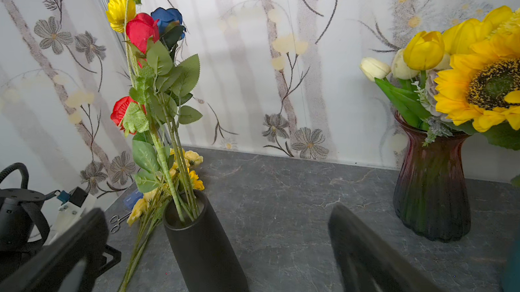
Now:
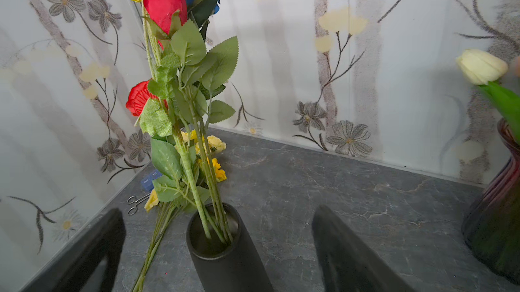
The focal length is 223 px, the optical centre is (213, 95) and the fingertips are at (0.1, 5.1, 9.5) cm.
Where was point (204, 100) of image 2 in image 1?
[175, 105]
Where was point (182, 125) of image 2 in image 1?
[158, 126]
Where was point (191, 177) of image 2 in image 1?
[165, 168]
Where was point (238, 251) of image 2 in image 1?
[204, 223]
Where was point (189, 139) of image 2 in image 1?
[164, 139]
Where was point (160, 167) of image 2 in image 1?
[140, 163]
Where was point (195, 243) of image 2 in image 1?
[172, 224]
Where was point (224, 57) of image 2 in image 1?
[189, 70]
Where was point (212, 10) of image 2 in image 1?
[179, 36]
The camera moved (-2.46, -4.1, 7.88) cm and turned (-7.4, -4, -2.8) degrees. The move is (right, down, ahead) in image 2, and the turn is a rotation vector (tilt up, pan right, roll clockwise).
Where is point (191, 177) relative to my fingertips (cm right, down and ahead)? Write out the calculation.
Same point in image 1: (165, 168)
Lens distortion: small
With the camera's turn undone = (165, 168) rotated by (7.4, 4, 2.8) degrees = (180, 135)
Parallax in y = 135 - 177 = -42 px
Pixels from centre = 135 - 95 = 40 px
Depth = (focal length · move down - pixels from centre · move ahead) / parallax = (223 · (-4.1) - 40 · 7.88) / (-42) = (-914.3 - 315.2) / (-42) = -1229.5 / (-42) = 29.3 cm
Right of the camera ≈ -3.0 cm
Down from the camera ≈ 10.1 cm
From the fingertips = (right, down, depth) - fingertips = (-3.0, 10.1, 29.3) - (0.1, 5.1, 9.5) = (-3.1, 5.0, 19.8) cm
Between the fingers? no
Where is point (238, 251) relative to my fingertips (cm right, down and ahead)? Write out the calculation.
Same point in image 1: (204, 223)
Lens distortion: small
With the camera's turn undone = (204, 223) rotated by (7.4, 4, 2.8) degrees = (214, 187)
Parallax in y = 187 - 251 = -64 px
Pixels from centre = 187 - 95 = 92 px
Depth = (focal length · move down - pixels from centre · move ahead) / parallax = (223 · (-4.1) - 92 · 7.88) / (-64) = (-914.3 - 724.96) / (-64) = -1639.26 / (-64) = 25.6 cm
Right of the camera ≈ 2.7 cm
Down from the camera ≈ 16.7 cm
From the fingertips = (right, down, depth) - fingertips = (2.7, 16.7, 25.6) - (0.1, 5.1, 9.5) = (2.6, 11.6, 16.1) cm
Between the fingers? no
